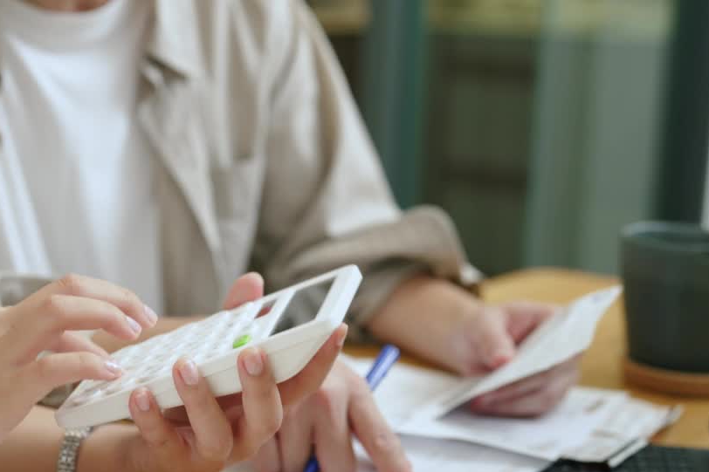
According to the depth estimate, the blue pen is 1.09 m from the camera.
